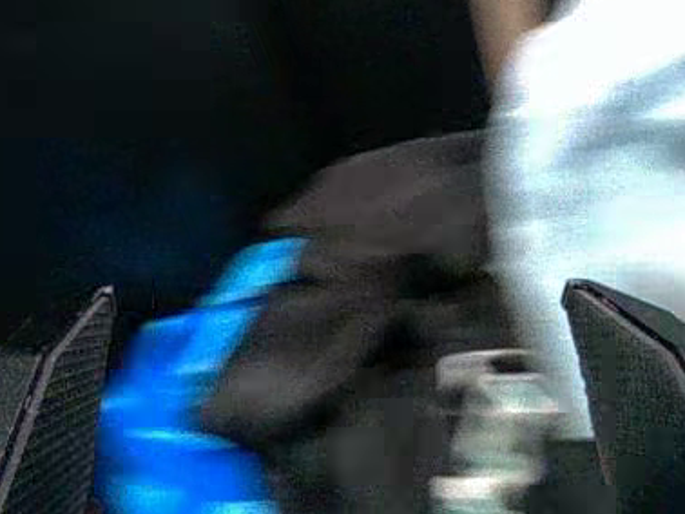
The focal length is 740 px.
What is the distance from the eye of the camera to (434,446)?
187mm

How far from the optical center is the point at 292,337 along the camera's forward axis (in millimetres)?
215

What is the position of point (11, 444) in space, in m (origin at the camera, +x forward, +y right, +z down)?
(0.071, -0.033, 0.019)

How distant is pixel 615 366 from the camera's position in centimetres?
9.9

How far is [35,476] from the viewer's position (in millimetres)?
74

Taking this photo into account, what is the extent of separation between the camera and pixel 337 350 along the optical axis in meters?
0.210

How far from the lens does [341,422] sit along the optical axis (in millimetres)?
198

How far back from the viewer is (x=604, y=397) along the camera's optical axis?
105mm

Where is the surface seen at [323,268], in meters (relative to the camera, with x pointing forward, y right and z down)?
(0.244, -0.007, 0.004)

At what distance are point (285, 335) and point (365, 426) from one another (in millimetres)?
38

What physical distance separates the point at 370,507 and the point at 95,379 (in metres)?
0.100

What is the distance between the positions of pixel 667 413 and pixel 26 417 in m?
0.072

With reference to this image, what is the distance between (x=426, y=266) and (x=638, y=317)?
5.61 inches

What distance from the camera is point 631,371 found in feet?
0.313

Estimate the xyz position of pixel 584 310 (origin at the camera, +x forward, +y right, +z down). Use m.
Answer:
(0.107, 0.034, 0.007)

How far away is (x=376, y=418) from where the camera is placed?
194 millimetres
